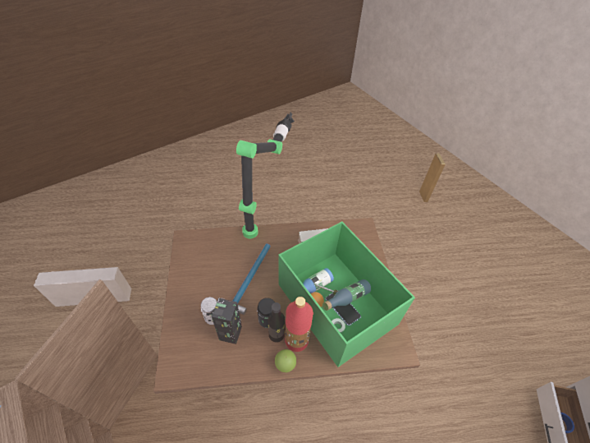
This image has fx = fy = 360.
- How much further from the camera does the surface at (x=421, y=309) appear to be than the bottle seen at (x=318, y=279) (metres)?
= 0.97
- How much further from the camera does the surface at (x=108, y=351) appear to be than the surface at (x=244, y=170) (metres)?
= 0.30
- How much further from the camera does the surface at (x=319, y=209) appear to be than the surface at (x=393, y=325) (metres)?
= 1.60
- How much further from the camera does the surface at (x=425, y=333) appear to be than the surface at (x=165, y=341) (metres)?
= 0.99
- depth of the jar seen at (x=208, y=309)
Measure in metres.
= 1.30
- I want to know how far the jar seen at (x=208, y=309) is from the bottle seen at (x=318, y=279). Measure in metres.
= 0.44
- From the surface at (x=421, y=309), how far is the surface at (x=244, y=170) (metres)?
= 1.67
